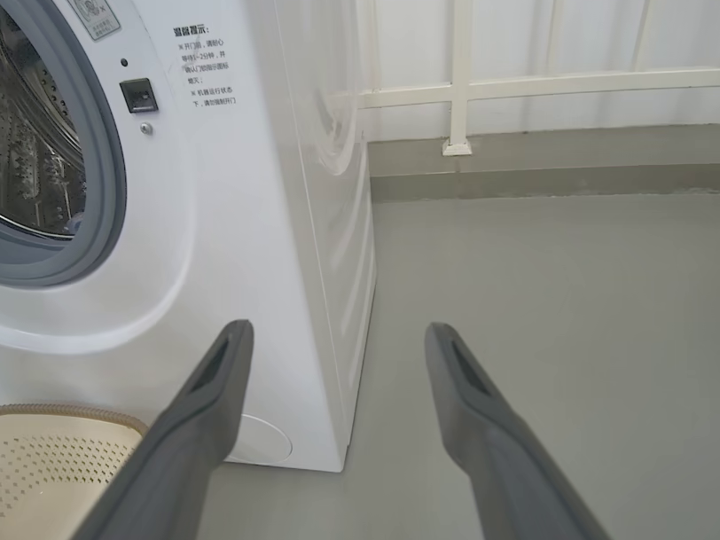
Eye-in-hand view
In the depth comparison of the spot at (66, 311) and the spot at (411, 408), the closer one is the spot at (66, 311).
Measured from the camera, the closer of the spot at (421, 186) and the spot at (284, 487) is the spot at (284, 487).
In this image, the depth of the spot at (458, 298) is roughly 76.6 centimetres.
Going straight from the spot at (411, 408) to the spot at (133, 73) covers 50.5 centimetres.
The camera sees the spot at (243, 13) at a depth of 23.2 centimetres.
